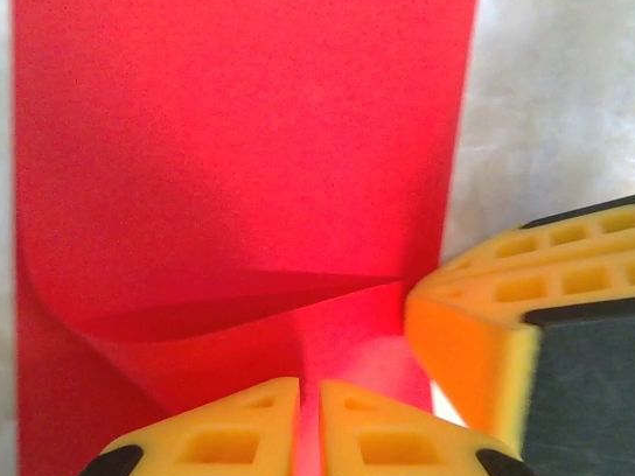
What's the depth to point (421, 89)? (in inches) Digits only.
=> 4.3
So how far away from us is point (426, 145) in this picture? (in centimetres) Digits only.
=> 11.3
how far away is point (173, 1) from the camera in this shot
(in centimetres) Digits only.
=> 7.5
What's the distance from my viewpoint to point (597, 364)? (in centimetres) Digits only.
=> 7.2
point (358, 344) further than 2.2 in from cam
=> yes
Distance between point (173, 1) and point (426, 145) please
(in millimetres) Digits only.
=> 66
